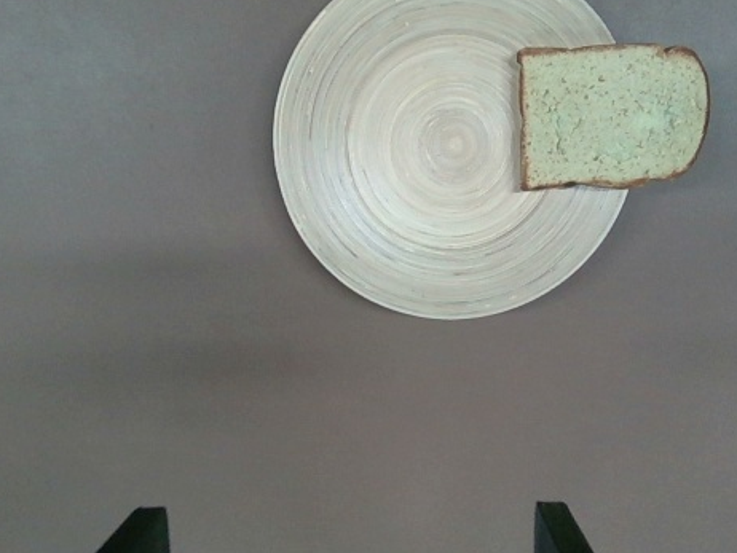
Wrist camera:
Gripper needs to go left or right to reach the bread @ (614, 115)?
Right.
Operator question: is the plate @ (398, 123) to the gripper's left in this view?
No.
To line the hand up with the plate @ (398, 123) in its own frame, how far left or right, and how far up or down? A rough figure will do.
Right by 0.01 meters, then up by 0.17 meters.
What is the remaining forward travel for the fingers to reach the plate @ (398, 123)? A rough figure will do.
0.39 meters.
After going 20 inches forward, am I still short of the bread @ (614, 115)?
No.
